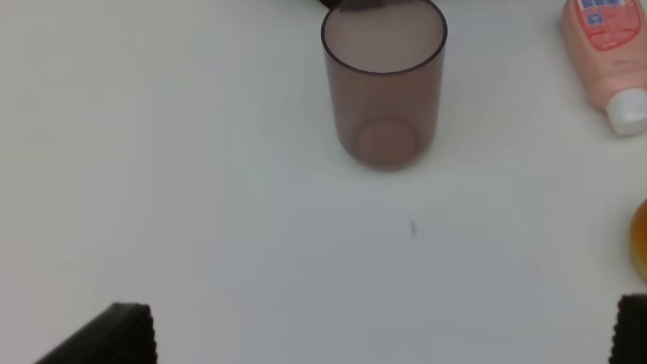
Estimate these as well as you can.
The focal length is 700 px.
### To approach the mauve cup from the side away from the pink tube, do I come in from the right or left, in the camera view?
Left.

### To line the mauve cup up vertically with the pink tube in the picture, must the mauve cup slide to the right?
Yes.

